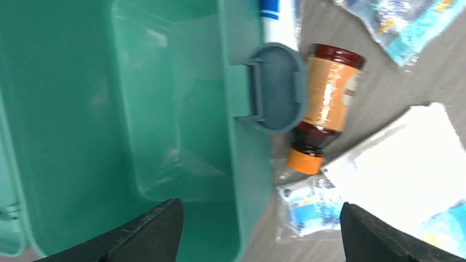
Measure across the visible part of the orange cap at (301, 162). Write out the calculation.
True size ≈ 2.7 cm
Edge pixels: (287, 158), (319, 167)
Size in pixels = √((319 − 287)² + (167 − 158)²) = 33 px
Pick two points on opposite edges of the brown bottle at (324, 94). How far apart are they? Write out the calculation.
True size ≈ 9.8 cm
Edge pixels: (300, 170), (339, 48)
Size in pixels = √((339 − 300)² + (170 − 48)²) = 128 px
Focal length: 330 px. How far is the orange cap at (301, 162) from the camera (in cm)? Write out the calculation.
Distance = focal length × true size ÷ size in pixels = 330 × 2.7 ÷ 33 = 27.0 cm
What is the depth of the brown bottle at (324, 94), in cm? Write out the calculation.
Distance = focal length × true size ÷ size in pixels = 330 × 9.8 ÷ 128 = 25.3 cm
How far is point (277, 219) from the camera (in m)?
0.32
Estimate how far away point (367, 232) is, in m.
0.11
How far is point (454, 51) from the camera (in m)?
0.26
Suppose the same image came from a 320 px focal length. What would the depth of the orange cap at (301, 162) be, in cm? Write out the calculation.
Distance = focal length × true size ÷ size in pixels = 320 × 2.7 ÷ 33 = 26.2 cm
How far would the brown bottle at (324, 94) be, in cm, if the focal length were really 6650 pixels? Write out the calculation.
Distance = focal length × true size ÷ size in pixels = 6650 × 9.8 ÷ 128 = 509.1 cm
